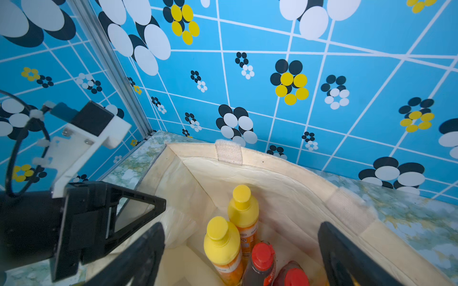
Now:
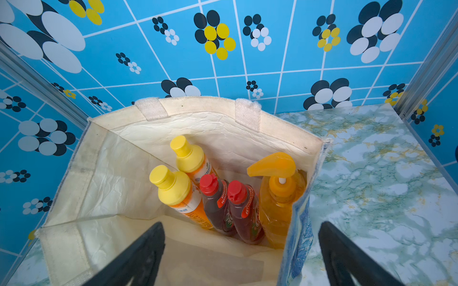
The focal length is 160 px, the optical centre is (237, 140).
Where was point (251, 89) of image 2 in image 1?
[306, 140]
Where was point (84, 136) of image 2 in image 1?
[156, 158]
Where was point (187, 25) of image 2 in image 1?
[267, 66]
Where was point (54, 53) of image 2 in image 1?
[141, 55]
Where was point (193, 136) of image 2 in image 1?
[254, 187]
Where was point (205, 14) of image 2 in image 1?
[288, 62]
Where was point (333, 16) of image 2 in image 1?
[432, 101]
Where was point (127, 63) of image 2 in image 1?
[197, 81]
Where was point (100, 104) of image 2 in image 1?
[158, 105]
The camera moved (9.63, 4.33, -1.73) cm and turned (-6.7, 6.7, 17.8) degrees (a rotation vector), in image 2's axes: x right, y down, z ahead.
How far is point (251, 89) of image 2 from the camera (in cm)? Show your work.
In image 1: (306, 140)
Lens distortion: small
Corrected for the turn = (306, 140) rotated by (6.7, -6.7, -17.8) degrees = (280, 104)
Parallax in x = 280 - 251 = 29 px
Pixels from centre = 280 - 237 = 43 px
Depth = (focal length * move right - pixels from centre * move ahead) / parallax = (160 * 9.63 - 43 * (-1.73)) / 29 = (1540.8 - (-74.39)) / 29 = 1615.19 / 29 = 55.7 cm
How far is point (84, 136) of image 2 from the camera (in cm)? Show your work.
In image 1: (156, 158)
Lens distortion: small
Corrected for the turn = (156, 158) rotated by (6.7, -6.7, -17.8) degrees = (140, 168)
Parallax in x = 140 - 84 = 56 px
Pixels from centre = 140 - 237 = -97 px
Depth = (focal length * move right - pixels from centre * move ahead) / parallax = (160 * 9.63 - (-97) * (-1.73)) / 56 = (1540.8 - 167.81) / 56 = 1372.99 / 56 = 24.5 cm
